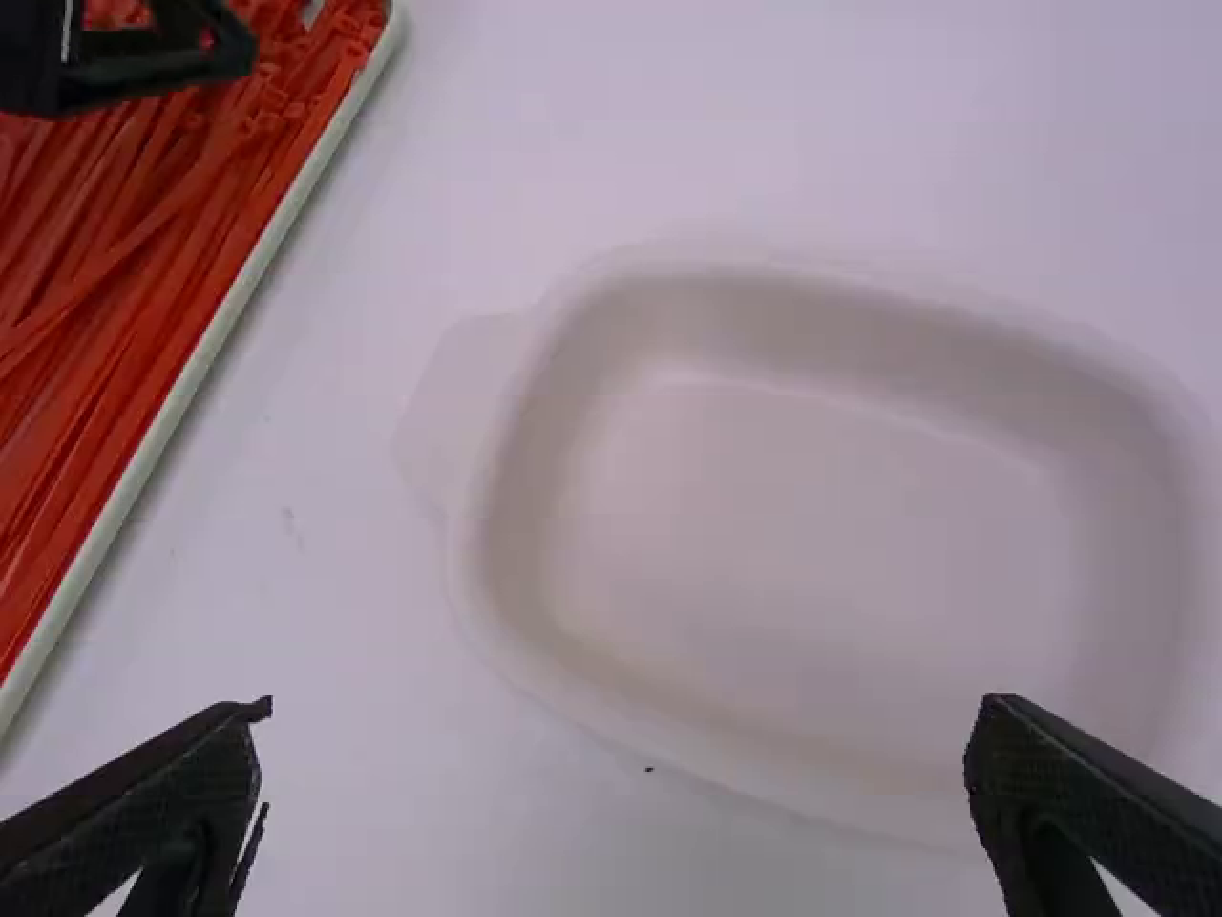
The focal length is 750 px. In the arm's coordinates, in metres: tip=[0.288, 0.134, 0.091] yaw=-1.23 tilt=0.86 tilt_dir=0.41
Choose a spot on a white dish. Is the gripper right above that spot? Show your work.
White dish: at (774, 514)
Spot straight below the gripper: (653, 763)
Gap right in the picture ≈ 0.038 m
Gap up in the picture ≈ 0.072 m
Picture right, in the arm's axes = (cos(yaw), sin(yaw)) = (cos(-1.23), sin(-1.23)) = (0.334, -0.942)
Picture up, in the arm's axes = (-sin(yaw), cos(yaw)) = (0.942, 0.334)
Move = gap right × picture right + gap up × picture up = 0.038 × (0.334, -0.942) + 0.072 × (0.942, 0.334) = (0.081, -0.012) m
Goal = tip + move = (0.288, 0.134) + (0.081, -0.012) = (0.369, 0.122) m
Length of the move = √(0.081² + (-0.012)²) = 0.082 m
Lined up (within 0.02 m)? 0.082 ≥ 0.02, so no
